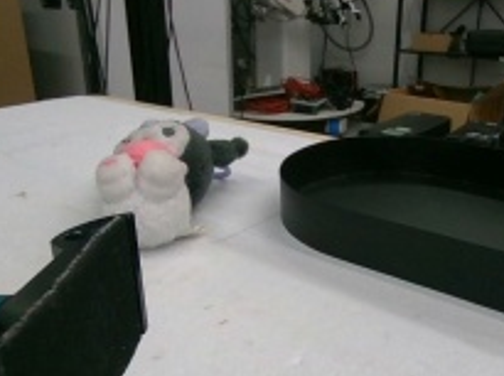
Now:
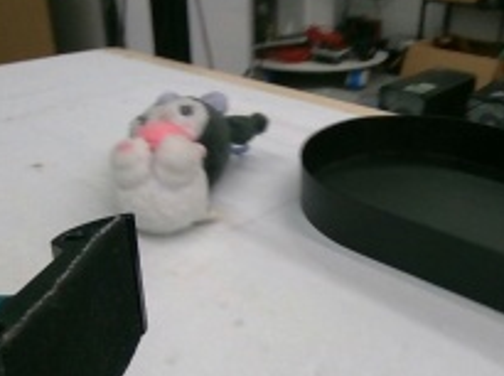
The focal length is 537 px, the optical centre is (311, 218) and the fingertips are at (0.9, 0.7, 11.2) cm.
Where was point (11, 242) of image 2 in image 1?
out of view
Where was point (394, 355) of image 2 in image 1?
[376, 343]
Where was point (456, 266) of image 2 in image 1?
[433, 263]
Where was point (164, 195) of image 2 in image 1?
[148, 207]
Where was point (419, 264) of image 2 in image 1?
[398, 265]
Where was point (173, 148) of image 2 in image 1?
[156, 161]
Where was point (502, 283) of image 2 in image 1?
[479, 276]
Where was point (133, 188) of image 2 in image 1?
[118, 201]
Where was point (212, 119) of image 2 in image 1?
[194, 140]
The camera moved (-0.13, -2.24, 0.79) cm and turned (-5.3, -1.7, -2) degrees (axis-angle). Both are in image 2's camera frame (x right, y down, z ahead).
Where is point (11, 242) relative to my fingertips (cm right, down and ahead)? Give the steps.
Match in image 1: out of view, so can't triangulate
Depth ≈ 27.9 cm
Right of the camera = (x − centre x) × depth / focal length = (11 − 311) × 27.9 / 537 = -15.6 cm
Down from the camera = (y − centre y) × depth / focal length = (242 − 218) × 27.9 / 537 = 1.2 cm
Offset = (right, down, depth) − fingertips = (-15.6, 1.2, 27.9) − (0.9, 0.7, 11.2) = (-16.5, 0.5, 16.7) cm
If I closed now, would that point be between the fingertips? no
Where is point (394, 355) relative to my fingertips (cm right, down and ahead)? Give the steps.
Match in image 1: (376, 343)
Lens distortion: small
Corrected for the turn = (376, 343) rotated by (5.3, 1.7, 2) degrees = (387, 294)
Parallax in y = 294 − 355 = -61 px
Pixels from centre = 294 − 218 = 76 px
Depth = (focal length × move down − pixels from centre × move ahead) / parallax = (537 × (-2.24) − 76 × 0.79) / (-61) = (-1202.88 − 60.04) / (-61) = -1262.92 / (-61) = 20.7 cm
Right of the camera = (x − centre x) × depth / focal length = (394 − 311) × 20.7 / 537 = 3.2 cm
Down from the camera = (y − centre y) × depth / focal length = (355 − 218) × 20.7 / 537 = 5.3 cm
Offset = (right, down, depth) − fingertips = (3.2, 5.3, 20.7) − (0.9, 0.7, 11.2) = (2.3, 4.6, 9.5) cm
If I closed now, would that point be between the fingertips? no
